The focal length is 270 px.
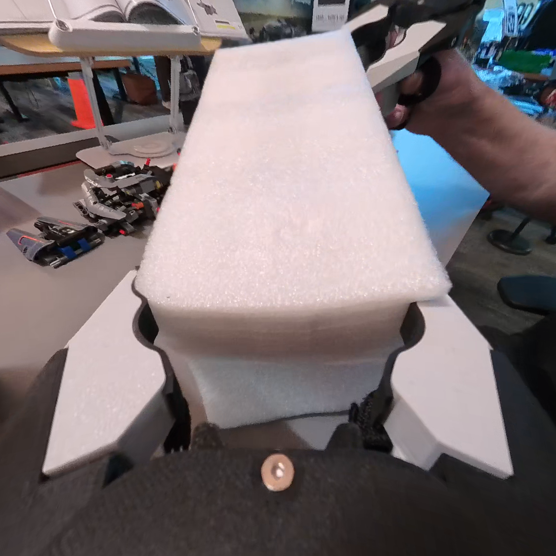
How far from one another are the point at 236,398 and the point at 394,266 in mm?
111

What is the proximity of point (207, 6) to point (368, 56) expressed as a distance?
376 mm

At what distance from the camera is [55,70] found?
4.686ft

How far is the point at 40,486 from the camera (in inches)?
1.96

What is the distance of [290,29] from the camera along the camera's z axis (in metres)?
0.71

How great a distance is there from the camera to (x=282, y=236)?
0.11 meters

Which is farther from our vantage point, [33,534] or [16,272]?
[16,272]

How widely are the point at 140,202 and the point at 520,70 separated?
313.9 centimetres

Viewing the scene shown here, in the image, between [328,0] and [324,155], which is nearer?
[324,155]

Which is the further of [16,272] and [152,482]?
[16,272]

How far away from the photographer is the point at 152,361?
0.07 m

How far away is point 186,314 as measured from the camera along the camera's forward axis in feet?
0.33

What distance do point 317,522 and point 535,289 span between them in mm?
588

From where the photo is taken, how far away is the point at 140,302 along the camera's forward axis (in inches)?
3.85

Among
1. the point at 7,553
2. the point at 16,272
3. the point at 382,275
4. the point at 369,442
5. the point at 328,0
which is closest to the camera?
the point at 7,553

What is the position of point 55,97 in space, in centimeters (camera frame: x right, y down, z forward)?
(-302.7, -244.8, 375.6)

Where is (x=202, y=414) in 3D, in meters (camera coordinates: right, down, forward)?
(-0.052, 0.096, 0.182)

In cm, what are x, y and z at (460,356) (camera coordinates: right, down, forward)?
(5.3, 2.3, 7.6)

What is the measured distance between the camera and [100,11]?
14.11 inches

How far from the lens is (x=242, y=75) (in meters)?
0.21

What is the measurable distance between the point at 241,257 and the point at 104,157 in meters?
0.53

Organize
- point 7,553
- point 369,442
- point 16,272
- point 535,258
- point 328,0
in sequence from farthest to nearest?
point 535,258 → point 328,0 → point 16,272 → point 369,442 → point 7,553

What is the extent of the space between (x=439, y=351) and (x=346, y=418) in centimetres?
13.5
